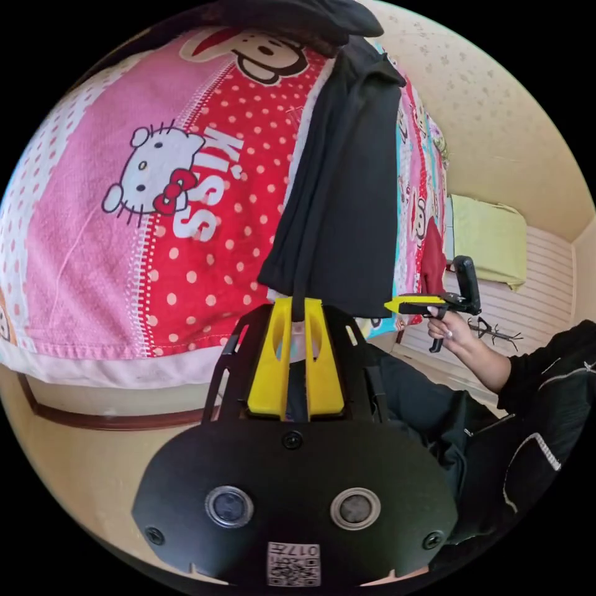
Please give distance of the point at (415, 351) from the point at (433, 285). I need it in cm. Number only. 225.0
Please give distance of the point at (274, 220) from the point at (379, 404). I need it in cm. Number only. 15.1
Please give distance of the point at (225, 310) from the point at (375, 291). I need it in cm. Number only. 21.8
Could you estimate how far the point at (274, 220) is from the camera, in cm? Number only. 14.3
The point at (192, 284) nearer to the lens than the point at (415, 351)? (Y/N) Y.
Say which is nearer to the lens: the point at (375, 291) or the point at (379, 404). point at (379, 404)
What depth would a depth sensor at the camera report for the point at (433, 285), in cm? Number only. 53.4
